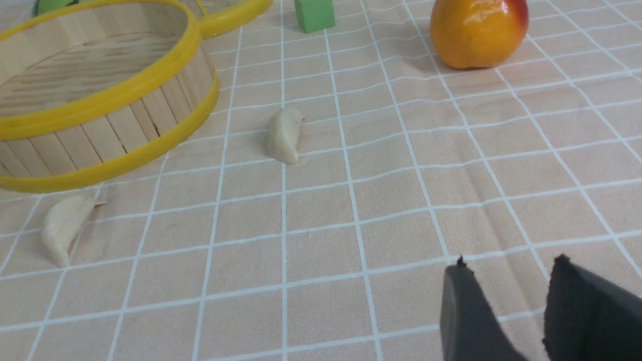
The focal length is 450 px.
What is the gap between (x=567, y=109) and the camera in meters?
0.354

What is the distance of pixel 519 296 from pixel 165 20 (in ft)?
1.407

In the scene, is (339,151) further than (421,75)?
No

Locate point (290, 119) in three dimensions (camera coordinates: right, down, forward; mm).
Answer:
(-32, -55, 361)

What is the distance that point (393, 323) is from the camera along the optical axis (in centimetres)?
24.4

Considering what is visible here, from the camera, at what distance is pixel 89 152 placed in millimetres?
354

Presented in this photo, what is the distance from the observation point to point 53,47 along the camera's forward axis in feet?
1.620

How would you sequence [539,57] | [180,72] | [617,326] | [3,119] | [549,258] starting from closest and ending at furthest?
1. [617,326]
2. [549,258]
3. [3,119]
4. [180,72]
5. [539,57]

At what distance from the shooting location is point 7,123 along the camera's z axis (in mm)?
326

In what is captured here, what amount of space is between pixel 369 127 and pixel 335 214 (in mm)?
99

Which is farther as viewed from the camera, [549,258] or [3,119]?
[3,119]

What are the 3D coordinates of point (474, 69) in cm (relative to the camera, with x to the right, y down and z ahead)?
(13.1, -10.8, 41.5)

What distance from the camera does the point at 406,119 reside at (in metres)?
0.375

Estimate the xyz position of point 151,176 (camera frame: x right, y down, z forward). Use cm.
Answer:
(-14.4, -1.0, 36.7)

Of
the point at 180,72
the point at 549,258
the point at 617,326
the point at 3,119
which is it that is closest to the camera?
the point at 617,326

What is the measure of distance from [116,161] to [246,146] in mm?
103

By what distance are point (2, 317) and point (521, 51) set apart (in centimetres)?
45.9

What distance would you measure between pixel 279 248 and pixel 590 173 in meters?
0.211

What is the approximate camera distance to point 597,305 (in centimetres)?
8.9

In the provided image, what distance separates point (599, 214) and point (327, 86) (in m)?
0.253

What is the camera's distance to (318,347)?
240mm

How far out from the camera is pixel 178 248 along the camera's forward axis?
0.306 meters

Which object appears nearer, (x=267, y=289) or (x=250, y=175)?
(x=267, y=289)
